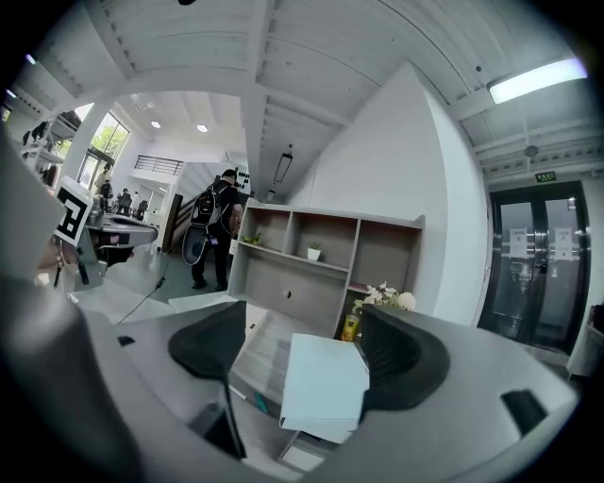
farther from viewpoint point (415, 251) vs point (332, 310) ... Point (332, 310).
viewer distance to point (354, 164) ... 1.22 metres.
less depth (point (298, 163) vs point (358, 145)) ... Point (358, 145).
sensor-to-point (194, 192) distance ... 3.24 metres.
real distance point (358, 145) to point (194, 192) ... 4.00 metres.
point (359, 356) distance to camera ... 0.38 metres.
